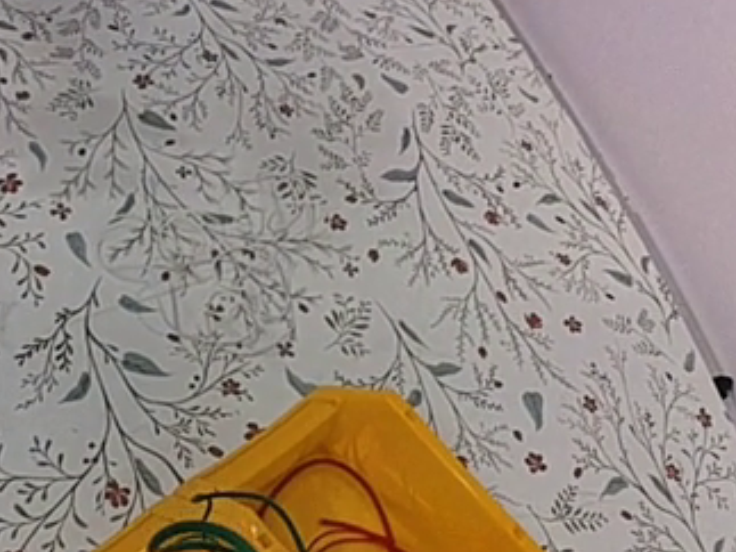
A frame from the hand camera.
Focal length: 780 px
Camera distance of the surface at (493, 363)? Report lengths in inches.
22.6 inches.

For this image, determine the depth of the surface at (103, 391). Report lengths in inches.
17.7 inches.

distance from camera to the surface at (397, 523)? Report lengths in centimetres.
45.5 centimetres.

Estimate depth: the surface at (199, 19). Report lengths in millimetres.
705 millimetres.

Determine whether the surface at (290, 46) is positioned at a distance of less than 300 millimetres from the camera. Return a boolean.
False

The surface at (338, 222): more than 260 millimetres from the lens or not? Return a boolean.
True

